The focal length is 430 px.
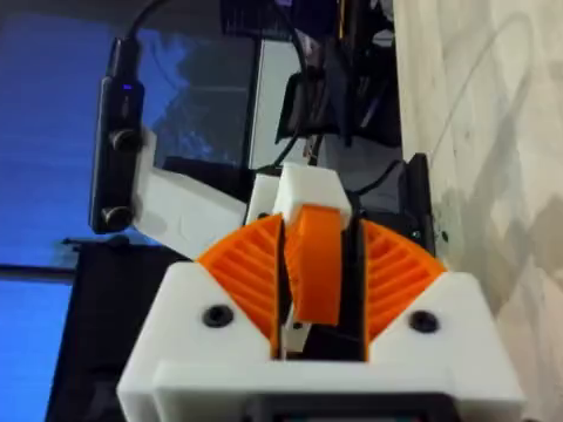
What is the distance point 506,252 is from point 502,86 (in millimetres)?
135

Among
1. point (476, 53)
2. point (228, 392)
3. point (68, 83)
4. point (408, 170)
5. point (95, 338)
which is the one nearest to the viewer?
point (228, 392)

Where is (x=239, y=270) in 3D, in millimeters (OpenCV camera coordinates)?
(-13, 18, 134)

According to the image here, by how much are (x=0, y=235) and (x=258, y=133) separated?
1494 mm

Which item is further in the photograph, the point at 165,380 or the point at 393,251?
the point at 393,251

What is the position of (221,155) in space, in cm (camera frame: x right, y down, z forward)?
(-36.1, -33.7, 261.1)

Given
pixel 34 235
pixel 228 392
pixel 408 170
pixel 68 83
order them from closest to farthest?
1. pixel 228 392
2. pixel 408 170
3. pixel 34 235
4. pixel 68 83

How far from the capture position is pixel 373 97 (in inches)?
72.69

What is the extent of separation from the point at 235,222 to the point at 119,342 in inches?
72.06

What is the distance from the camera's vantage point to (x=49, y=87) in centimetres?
264.6

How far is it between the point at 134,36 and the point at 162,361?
28.0 cm

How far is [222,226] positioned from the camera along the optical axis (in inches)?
12.25

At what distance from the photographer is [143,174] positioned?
13.08 inches

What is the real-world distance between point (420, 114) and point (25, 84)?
278.6cm

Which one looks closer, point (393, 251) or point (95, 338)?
point (393, 251)

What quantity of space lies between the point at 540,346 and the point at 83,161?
8.662 feet

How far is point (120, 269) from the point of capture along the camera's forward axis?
2.044 meters

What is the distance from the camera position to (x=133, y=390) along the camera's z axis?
3.82 inches

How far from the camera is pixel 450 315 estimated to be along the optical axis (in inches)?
4.47

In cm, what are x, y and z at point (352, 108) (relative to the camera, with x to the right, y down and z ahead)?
(14.3, -20.6, 85.1)

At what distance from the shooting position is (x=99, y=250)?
2.065 m

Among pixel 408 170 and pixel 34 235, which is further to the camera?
pixel 34 235

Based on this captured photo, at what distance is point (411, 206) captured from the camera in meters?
0.478
